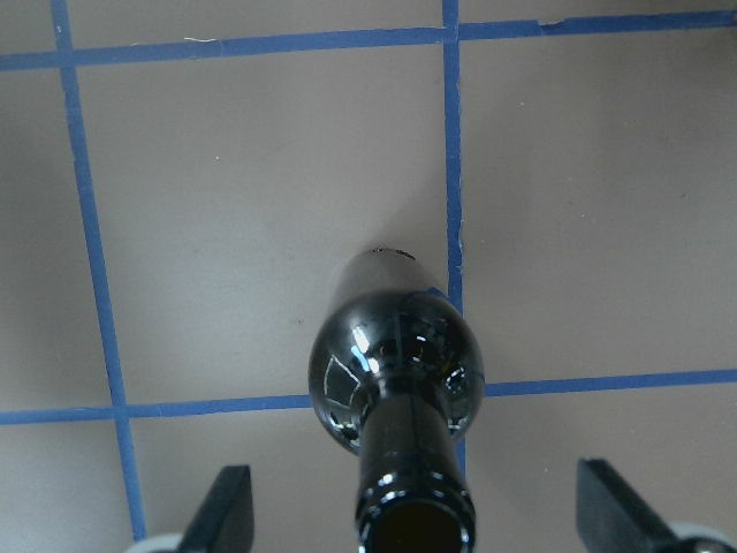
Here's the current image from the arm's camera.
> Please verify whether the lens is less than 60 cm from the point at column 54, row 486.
Yes
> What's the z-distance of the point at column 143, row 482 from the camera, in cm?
Around 39.5 cm
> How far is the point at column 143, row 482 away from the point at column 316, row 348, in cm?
Around 26.1 cm
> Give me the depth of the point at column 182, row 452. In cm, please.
Around 39.1 cm
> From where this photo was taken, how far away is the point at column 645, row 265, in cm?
Around 36.6 cm
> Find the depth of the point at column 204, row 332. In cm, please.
Around 37.2 cm
